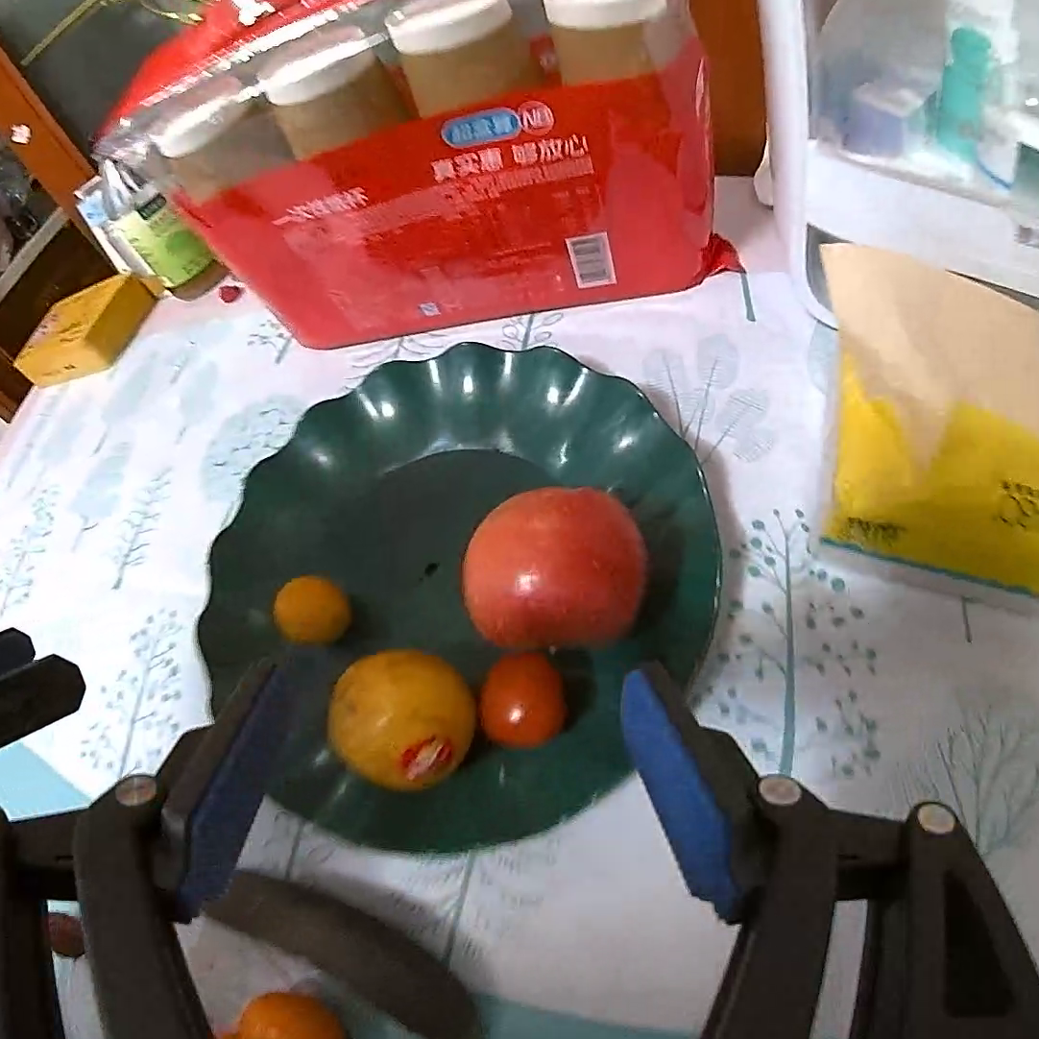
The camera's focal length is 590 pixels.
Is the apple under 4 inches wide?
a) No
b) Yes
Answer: b
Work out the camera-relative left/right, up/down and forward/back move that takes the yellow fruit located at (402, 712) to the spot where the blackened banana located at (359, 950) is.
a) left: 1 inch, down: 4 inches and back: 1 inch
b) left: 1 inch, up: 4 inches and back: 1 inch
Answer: a
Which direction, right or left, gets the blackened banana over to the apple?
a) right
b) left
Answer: a
